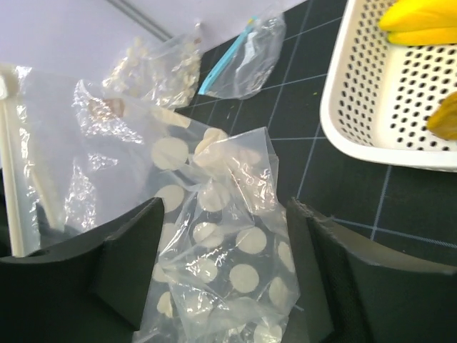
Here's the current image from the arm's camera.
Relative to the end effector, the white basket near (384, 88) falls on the right.
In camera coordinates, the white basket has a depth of thirty-three centimetres.
